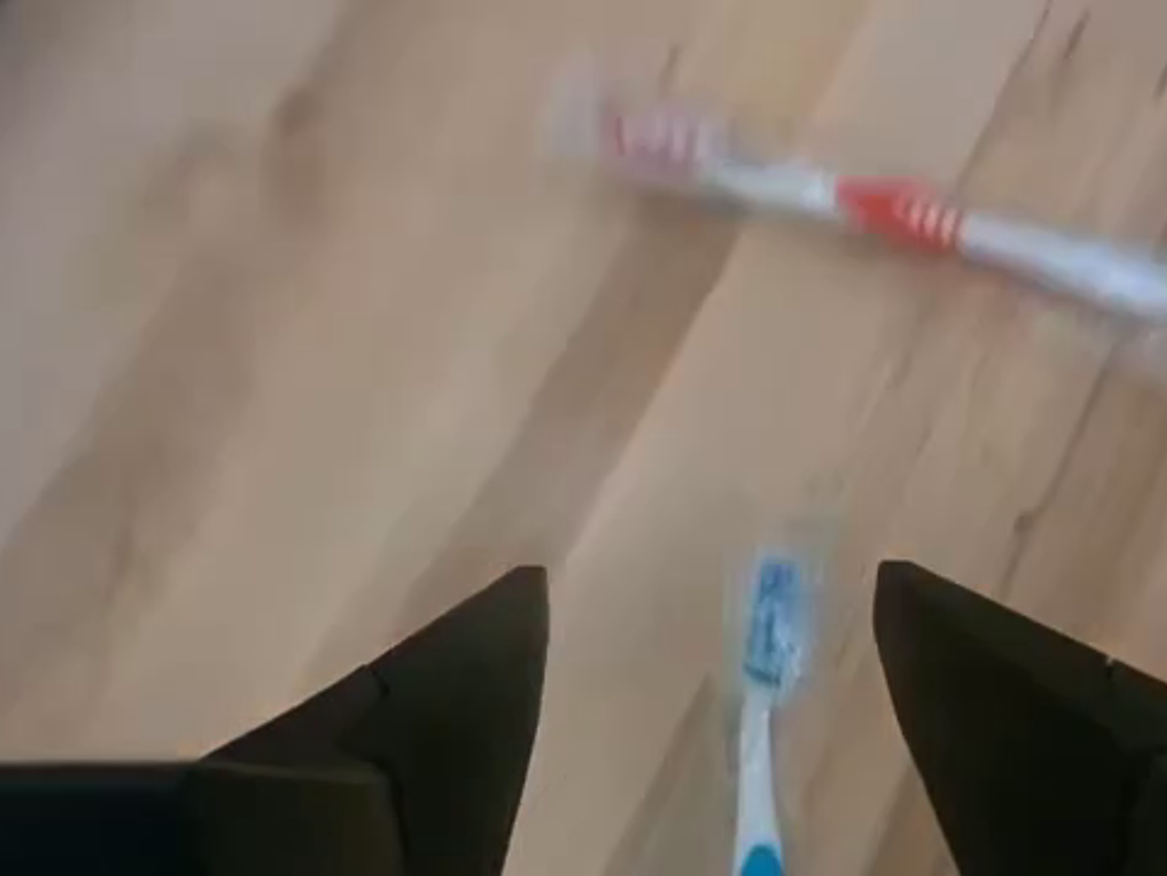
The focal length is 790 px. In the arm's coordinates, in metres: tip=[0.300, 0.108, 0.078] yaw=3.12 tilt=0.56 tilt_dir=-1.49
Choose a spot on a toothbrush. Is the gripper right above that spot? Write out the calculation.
Toothbrush: pixel (669, 144)
Where the gripper would land: (714, 595)
Gap right in the picture ≈ -0.010 m
Gap up in the picture ≈ 0.117 m
Picture right, in the arm's axes = (cos(yaw), sin(yaw)) = (cos(3.12), sin(3.12)) = (-1.000, 0.022)
Picture up, in the arm's axes = (-sin(yaw), cos(yaw)) = (-0.022, -1.000)
Move = gap right * picture right + gap up * picture up = -0.010 * (-1.000, 0.022) + 0.117 * (-0.022, -1.000) = (0.007, -0.117) m
Goal = tip + move = (0.300, 0.108) + (0.007, -0.117) = (0.307, -0.009) m
Length of the move = sqrt(0.007^2 + (-0.117)^2) = 0.117 m
Lined up (within 0.02 m)? 0.117 >= 0.02, so no
